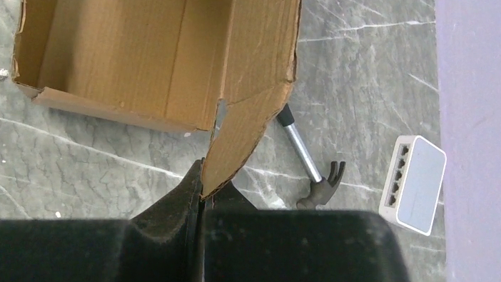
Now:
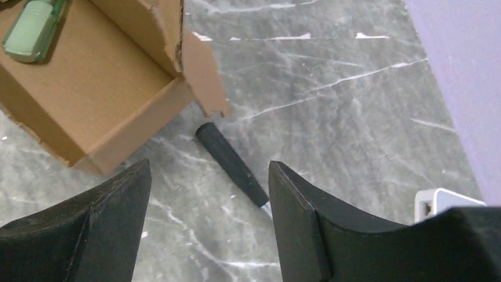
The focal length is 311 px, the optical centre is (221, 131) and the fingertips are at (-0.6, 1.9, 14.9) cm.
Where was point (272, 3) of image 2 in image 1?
out of view
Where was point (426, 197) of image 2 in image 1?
[406, 141]
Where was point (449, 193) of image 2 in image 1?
[424, 141]
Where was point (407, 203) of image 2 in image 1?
[389, 144]
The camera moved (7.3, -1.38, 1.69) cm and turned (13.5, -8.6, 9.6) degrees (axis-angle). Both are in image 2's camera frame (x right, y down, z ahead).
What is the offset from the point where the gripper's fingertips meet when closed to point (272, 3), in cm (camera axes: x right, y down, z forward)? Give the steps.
Same point in image 1: out of view, so can't triangulate
Depth by eye ≈ 33.0 cm
Right of the camera = (x - centre x) · depth / focal length = (272 - 221) · 33.0 / 311 = 5.4 cm
Down from the camera = (y - centre y) · depth / focal length = (3 - 131) · 33.0 / 311 = -13.6 cm
Offset = (right, down, depth) - fingertips = (5.4, -13.6, 33.0) - (-0.6, 1.9, 14.9) = (6.0, -15.5, 18.1) cm
If I closed now, would that point be between the fingertips? no
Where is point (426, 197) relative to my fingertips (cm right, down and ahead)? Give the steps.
Same point in image 1: (406, 141)
Lens distortion: small
Corrected for the turn = (406, 141) rotated by (-13.5, 8.6, -9.6) degrees = (487, 181)
Shift in x = 487 - 426 = 61 px
Pixels from centre = 487 - 221 = 266 px
Depth = (focal length · move right - pixels from centre · move ahead) / shift = (311 · 7.3 - 266 · 1.69) / 61 = (2270.3 - 449.54) / 61 = 1820.76 / 61 = 29.8 cm
Right of the camera ≈ 19.9 cm
Down from the camera ≈ 6.4 cm
Offset = (right, down, depth) - fingertips = (19.9, 6.4, 29.8) - (-0.6, 1.9, 14.9) = (20.5, 4.5, 14.9) cm
If I closed now, would that point be between the fingertips? no
